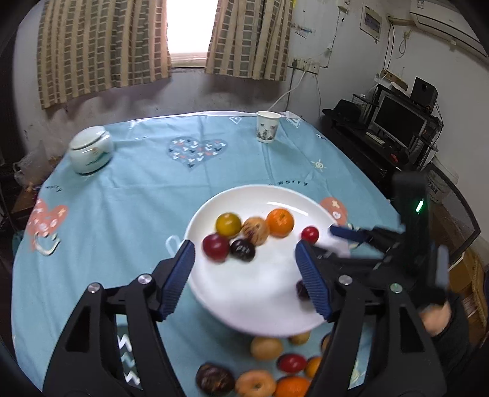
Let's figure out how wide the dark red fruit at (214, 244) is. Roughly is fine.
Answer: 4 cm
Say which is more distant from the camera: the white plate or the yellow fruit at (265, 349).
Answer: The white plate
What is the depth value of the dark red fruit at (214, 244)? Roughly is fine.
Answer: 24 cm
